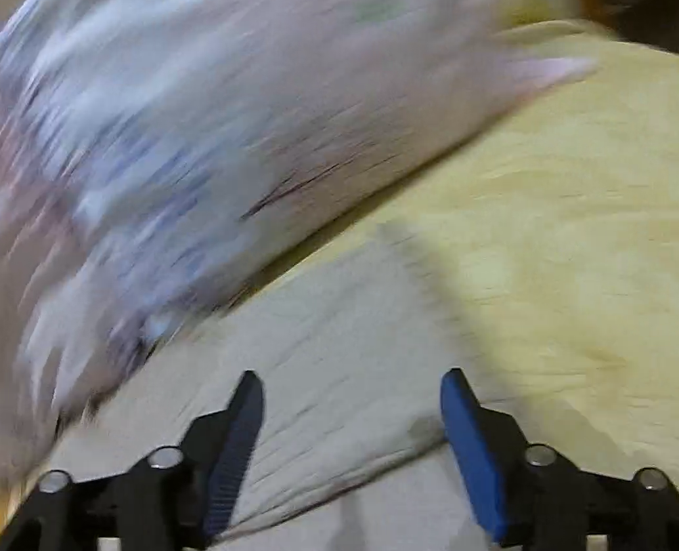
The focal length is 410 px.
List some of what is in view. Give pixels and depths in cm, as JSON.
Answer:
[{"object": "yellow cover", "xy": [651, 260], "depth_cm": 15.6}]

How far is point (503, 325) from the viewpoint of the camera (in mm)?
187

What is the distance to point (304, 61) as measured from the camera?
24.4cm

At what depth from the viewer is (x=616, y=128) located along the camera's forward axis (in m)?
0.223

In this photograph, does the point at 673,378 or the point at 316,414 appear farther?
the point at 316,414

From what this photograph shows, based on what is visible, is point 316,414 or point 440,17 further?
point 440,17

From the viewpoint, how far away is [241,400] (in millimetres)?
104

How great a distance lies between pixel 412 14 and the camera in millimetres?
243

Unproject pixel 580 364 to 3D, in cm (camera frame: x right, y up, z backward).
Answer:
(10.4, -3.8, -15.0)

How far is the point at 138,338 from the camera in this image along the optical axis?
1.165 feet

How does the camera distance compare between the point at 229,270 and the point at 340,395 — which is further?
the point at 229,270

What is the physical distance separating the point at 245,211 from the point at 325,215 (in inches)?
2.39

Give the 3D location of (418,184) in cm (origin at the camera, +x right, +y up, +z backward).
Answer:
(6.0, 6.9, -29.9)

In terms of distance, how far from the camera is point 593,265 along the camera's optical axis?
0.175m

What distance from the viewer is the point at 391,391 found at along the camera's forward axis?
0.657ft

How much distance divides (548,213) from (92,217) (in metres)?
0.336

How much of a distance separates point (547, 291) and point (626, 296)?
0.138ft

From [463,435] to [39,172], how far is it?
14.71 inches
